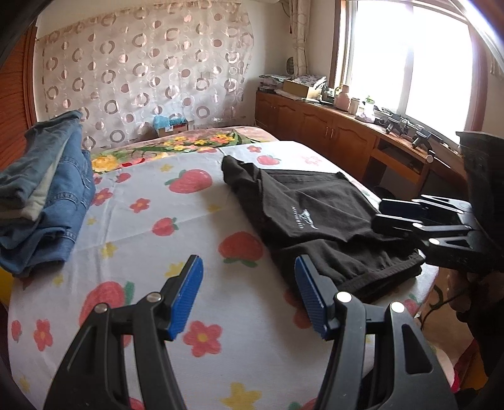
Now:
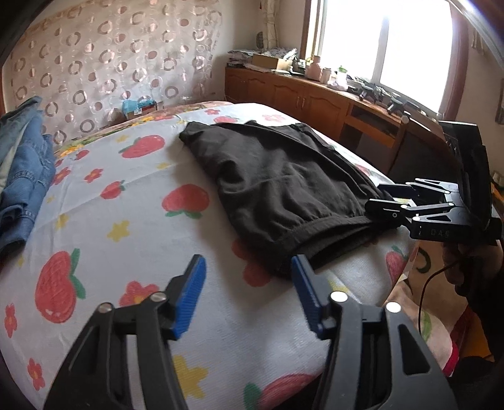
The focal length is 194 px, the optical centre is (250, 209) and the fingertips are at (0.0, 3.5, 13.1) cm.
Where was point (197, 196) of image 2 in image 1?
[251, 245]
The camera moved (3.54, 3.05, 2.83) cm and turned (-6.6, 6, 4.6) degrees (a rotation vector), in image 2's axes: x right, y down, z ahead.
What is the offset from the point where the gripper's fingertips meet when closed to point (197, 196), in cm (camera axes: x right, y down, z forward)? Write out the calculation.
In image 1: (251, 245)
Lens distortion: small
With the camera's turn undone = (251, 245) rotated by (6.6, -6, -4.6) degrees = (233, 223)
Parallax in x = 233 - 197 = 36 px
Pixels from centre = 233 - 250 = -17 px
Depth = (focal length * move right - pixels from centre * move ahead) / parallax = (194 * 3.54 - (-17) * 2.83) / 36 = (686.76 - (-48.11)) / 36 = 734.87 / 36 = 20.4 cm
Right of the camera: about -5.7 cm
Down from the camera: about -1.5 cm
Offset = (right, down, depth) - fingertips = (-5.7, -1.5, 20.4) - (0.0, 3.5, 13.1) = (-5.7, -5.0, 7.3) cm
Is that point where the fingertips would close? no
